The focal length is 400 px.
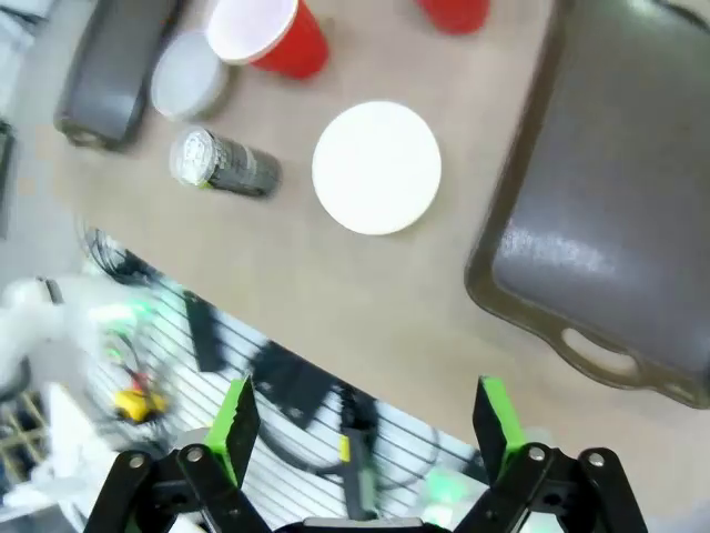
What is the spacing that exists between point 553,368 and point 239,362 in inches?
19.32

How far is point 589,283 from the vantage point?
1.037 feet

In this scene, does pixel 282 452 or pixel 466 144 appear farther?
pixel 282 452

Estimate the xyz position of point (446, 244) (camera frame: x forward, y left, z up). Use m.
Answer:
(0.365, -0.079, 0.028)

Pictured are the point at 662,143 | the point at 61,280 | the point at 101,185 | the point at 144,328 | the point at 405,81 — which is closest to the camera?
the point at 662,143

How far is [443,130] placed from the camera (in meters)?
0.356

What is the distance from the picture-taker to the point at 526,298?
0.339 m

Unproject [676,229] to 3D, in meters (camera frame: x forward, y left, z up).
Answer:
(0.281, -0.282, 0.041)

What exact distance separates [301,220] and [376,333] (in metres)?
0.140

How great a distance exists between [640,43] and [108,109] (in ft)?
2.280

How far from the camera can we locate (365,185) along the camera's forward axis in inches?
13.15

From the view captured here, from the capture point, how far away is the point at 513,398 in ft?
1.147

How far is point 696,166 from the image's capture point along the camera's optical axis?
26.8 cm

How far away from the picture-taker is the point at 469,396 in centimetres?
36.5

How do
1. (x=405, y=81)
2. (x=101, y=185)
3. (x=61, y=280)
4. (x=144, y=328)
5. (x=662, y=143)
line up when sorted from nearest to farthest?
(x=662, y=143), (x=405, y=81), (x=101, y=185), (x=61, y=280), (x=144, y=328)

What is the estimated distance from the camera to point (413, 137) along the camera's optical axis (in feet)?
1.039

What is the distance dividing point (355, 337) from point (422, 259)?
0.340 feet

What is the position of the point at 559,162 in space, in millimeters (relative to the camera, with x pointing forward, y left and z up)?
(318, -176, 100)

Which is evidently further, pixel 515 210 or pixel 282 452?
pixel 282 452

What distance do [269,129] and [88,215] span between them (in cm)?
38.5

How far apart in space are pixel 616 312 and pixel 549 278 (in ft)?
0.233

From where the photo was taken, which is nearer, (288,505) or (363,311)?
(363,311)

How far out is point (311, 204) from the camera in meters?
0.410
